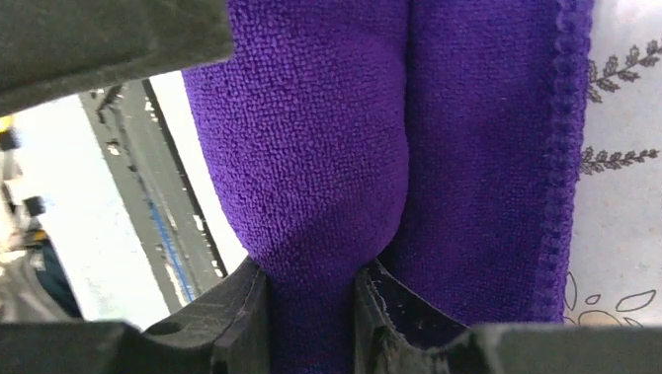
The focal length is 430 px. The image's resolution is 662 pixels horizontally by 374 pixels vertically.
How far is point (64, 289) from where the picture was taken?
2.697 feet

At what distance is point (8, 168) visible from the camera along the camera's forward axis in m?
0.698

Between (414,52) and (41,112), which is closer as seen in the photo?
(414,52)

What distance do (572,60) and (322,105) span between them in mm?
55

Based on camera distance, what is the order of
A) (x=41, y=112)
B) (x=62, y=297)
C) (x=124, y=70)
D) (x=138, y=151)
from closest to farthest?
1. (x=124, y=70)
2. (x=138, y=151)
3. (x=41, y=112)
4. (x=62, y=297)

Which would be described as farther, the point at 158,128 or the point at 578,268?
the point at 158,128

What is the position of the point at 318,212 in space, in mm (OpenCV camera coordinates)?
(-3, 6, 103)

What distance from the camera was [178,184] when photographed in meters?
0.267

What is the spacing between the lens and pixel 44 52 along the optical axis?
0.059m

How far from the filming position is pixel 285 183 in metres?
0.100

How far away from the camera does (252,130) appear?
96mm

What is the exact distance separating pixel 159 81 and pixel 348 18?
18.3 centimetres

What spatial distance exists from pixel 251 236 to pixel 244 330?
0.129ft

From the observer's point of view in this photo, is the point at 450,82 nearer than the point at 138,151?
Yes

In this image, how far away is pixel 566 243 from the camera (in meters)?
0.106

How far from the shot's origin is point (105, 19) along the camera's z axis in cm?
5.9

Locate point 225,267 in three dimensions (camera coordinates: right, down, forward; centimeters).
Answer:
(-6.5, 5.0, 26.0)

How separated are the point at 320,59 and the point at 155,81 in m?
0.186

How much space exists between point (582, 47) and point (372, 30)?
0.147 ft

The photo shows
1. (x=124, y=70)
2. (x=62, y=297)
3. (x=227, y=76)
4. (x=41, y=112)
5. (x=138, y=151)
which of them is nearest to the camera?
(x=124, y=70)

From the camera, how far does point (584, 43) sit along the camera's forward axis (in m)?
0.093

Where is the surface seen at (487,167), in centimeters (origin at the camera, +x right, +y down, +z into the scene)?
(3.9, -0.5, 10.8)

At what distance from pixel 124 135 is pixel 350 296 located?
24.8 centimetres
